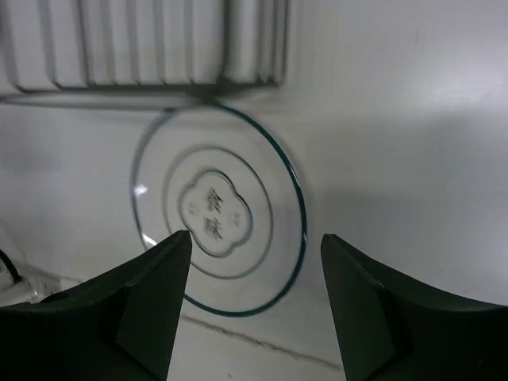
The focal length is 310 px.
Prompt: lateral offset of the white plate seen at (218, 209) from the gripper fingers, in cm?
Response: Left by 3.1 centimetres.

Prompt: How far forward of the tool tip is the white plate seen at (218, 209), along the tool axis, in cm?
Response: Approximately 8.2 centimetres.

